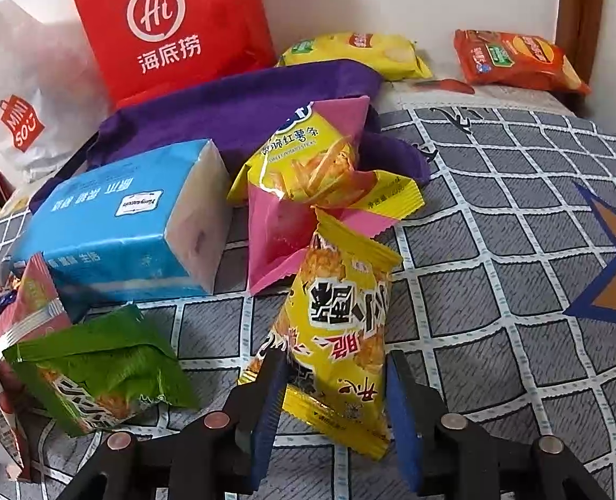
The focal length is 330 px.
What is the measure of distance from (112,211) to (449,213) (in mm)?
190

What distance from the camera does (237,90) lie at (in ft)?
1.17

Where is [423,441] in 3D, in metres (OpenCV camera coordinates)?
(0.027, 0.045, 0.065)

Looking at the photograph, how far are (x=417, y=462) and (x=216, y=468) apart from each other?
46mm

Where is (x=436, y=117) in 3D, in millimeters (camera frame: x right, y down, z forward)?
(111, -119, 260)

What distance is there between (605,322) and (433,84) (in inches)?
12.81

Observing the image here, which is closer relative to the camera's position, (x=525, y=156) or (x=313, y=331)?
(x=313, y=331)

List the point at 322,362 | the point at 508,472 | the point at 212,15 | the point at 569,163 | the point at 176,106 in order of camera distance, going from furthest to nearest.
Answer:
the point at 176,106 > the point at 212,15 > the point at 569,163 > the point at 322,362 > the point at 508,472

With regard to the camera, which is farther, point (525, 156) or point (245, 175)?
point (525, 156)

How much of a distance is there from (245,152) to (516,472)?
0.21 metres

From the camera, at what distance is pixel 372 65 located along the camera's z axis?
0.34m

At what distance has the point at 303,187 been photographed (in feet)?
0.49

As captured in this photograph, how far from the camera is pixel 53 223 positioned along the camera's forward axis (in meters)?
0.17

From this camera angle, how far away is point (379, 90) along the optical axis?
309mm

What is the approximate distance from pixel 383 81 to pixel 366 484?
1.263 ft

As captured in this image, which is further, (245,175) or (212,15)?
(212,15)

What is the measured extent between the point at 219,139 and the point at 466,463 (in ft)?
1.04

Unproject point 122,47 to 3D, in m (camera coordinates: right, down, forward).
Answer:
(-0.247, -0.268, 0.322)

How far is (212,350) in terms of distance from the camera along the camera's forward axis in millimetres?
153

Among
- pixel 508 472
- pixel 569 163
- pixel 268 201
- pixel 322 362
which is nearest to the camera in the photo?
pixel 508 472

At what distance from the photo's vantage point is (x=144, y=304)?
0.18 m

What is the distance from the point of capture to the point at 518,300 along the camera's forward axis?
0.447 feet

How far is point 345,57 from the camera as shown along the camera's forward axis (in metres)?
0.34
